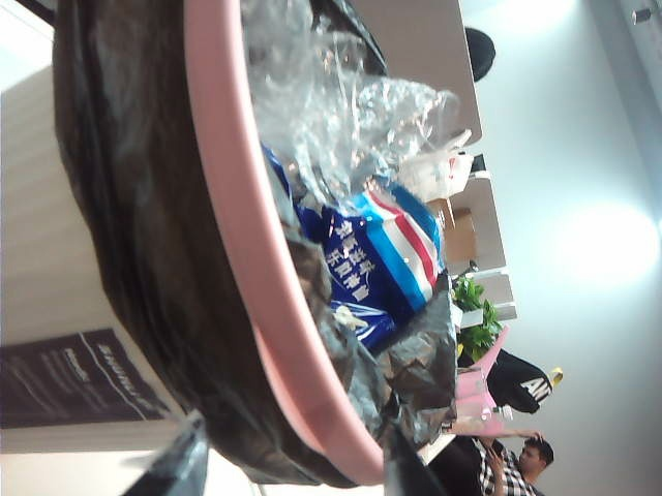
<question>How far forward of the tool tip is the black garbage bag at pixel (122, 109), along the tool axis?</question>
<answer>6.1 centimetres</answer>
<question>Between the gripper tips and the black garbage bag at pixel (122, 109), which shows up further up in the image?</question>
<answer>the black garbage bag at pixel (122, 109)</answer>
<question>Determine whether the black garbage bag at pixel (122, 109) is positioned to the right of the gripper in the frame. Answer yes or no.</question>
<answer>no</answer>
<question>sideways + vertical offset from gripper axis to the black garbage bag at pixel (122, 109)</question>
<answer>left by 4.8 centimetres / up by 5.1 centimetres</answer>
